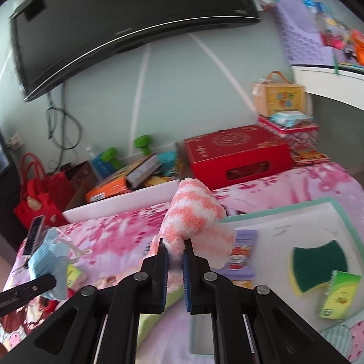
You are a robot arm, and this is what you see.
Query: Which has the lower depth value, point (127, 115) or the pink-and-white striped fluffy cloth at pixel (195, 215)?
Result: The pink-and-white striped fluffy cloth at pixel (195, 215).
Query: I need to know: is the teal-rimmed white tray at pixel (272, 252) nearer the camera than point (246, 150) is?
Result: Yep.
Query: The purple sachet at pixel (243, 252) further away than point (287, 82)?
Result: Nope.
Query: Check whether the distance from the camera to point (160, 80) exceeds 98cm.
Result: Nope.
